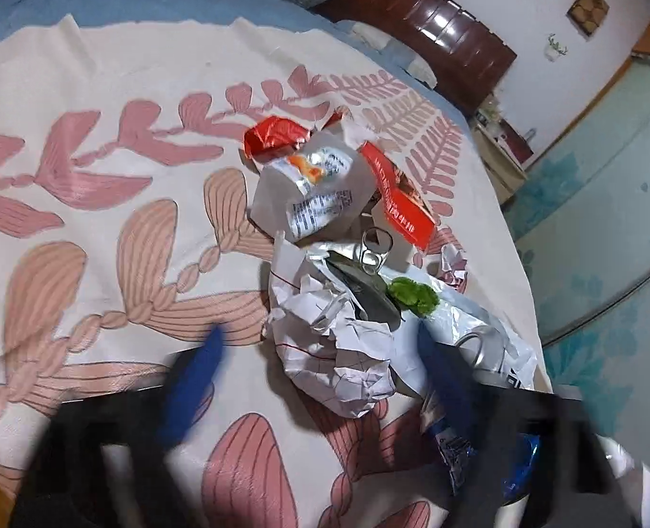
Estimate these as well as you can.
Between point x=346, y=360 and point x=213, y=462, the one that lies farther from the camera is point x=346, y=360.
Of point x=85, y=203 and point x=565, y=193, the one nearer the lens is point x=85, y=203.
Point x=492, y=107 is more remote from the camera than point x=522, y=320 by 120 centimeters.
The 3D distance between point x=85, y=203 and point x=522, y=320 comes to 42 centimeters.
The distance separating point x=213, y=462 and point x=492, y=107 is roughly 210 centimeters.
